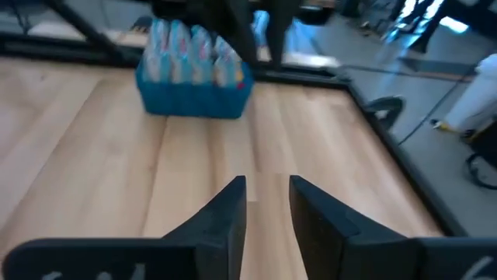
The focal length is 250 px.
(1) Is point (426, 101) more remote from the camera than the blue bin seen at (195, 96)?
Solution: yep
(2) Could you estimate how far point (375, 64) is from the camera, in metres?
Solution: 3.030
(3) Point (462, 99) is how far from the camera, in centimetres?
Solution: 199.3
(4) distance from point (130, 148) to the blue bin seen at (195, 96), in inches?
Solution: 4.9
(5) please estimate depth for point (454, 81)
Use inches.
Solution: 119.9
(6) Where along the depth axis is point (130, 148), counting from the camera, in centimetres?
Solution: 35.8
